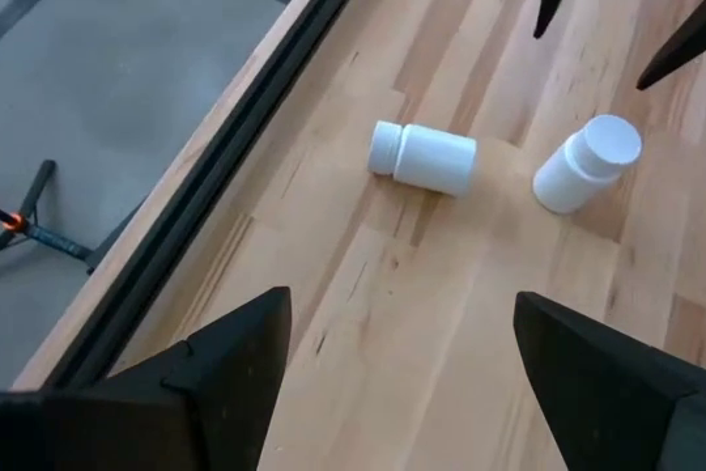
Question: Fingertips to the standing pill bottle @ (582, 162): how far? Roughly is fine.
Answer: 8 inches.

